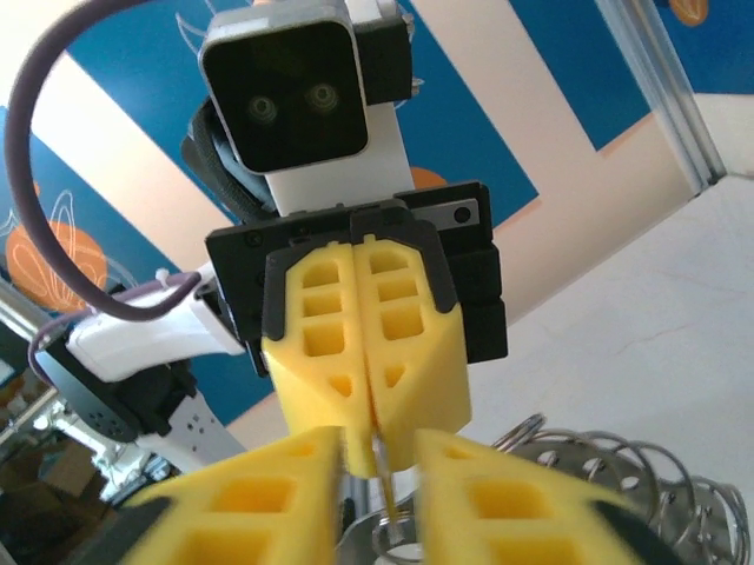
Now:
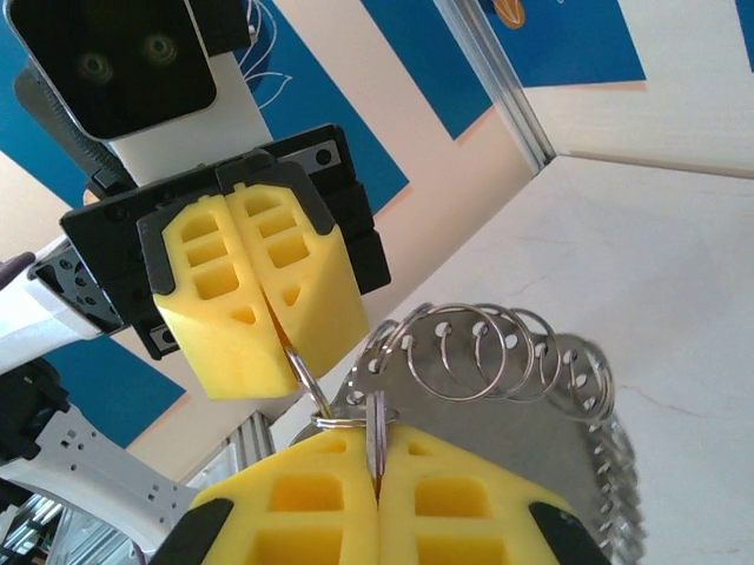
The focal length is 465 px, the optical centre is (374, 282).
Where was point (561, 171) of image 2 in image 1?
[731, 195]
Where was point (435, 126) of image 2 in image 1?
[577, 135]
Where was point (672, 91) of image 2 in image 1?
out of view
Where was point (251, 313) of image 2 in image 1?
moved
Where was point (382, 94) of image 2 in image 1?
[520, 100]
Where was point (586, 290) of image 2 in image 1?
[740, 352]
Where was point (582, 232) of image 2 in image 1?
[747, 277]
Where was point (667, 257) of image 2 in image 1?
out of view
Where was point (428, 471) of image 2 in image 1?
on the gripper
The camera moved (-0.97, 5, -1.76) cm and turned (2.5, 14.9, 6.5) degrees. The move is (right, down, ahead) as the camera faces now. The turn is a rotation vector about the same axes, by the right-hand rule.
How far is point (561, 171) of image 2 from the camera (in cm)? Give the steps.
Same point in image 1: (731, 195)
Lens distortion: small
Corrected for the turn = (731, 195) rotated by (-2.5, -14.9, -6.5) degrees = (557, 199)
Shift in y = 199 - 171 = 28 px
Pixels from centre = 199 - 282 = -83 px
Depth = (focal length × move down - pixels from centre × move ahead) / shift = (465 × 5 - (-83) × (-1.76)) / 28 = (2325 - 146.08) / 28 = 2178.92 / 28 = 77.8 cm
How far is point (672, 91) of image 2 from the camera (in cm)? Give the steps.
Same point in image 1: out of view, so can't triangulate
Depth by eye ≈ 55.7 cm
